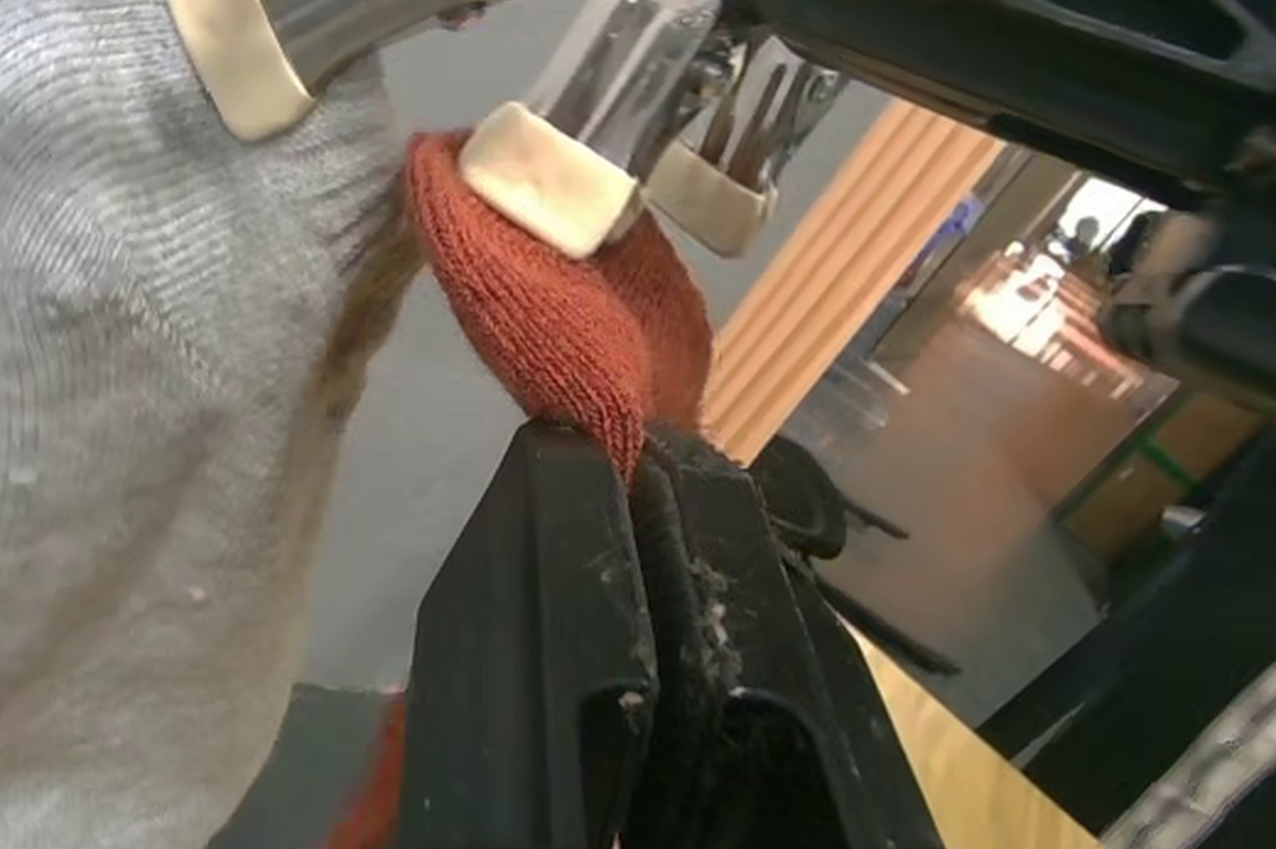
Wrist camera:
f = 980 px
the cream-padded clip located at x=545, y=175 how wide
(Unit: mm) 11 millimeters
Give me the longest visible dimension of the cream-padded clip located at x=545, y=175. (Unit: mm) 19 millimeters
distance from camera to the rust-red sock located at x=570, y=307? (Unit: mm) 94 millimeters
